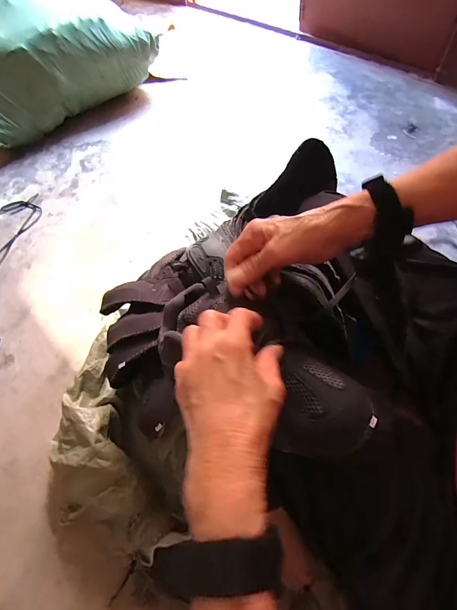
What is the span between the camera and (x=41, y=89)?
111.1 centimetres

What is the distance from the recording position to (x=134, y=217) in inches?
41.12

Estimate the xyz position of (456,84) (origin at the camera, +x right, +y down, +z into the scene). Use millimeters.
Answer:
(957, -928, 1176)

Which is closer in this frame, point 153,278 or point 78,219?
point 153,278

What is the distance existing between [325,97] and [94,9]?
0.961 m

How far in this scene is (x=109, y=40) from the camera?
3.527 ft

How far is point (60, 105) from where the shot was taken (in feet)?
3.885

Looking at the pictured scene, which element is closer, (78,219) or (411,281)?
(411,281)

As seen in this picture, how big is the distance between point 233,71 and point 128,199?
87.7 cm

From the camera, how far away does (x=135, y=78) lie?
1.248 m

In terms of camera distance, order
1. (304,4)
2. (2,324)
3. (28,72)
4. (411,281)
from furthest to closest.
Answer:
(304,4) → (28,72) → (2,324) → (411,281)

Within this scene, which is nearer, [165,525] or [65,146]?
[165,525]

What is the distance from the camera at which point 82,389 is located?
696 millimetres

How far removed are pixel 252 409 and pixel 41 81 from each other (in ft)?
4.659

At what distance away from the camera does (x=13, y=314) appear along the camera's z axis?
3.082 feet

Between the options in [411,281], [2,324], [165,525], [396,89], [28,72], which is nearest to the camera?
[411,281]

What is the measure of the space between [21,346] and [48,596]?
529mm

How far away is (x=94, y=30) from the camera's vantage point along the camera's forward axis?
103.7cm

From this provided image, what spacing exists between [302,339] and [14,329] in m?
0.886

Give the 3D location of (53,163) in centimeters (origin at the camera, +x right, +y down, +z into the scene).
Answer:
(-67.0, -55.4, 119.6)

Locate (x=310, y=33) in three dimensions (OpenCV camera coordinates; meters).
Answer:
(0.448, -1.488, 1.539)

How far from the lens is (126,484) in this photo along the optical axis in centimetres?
62.5

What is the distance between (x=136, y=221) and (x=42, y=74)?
661mm
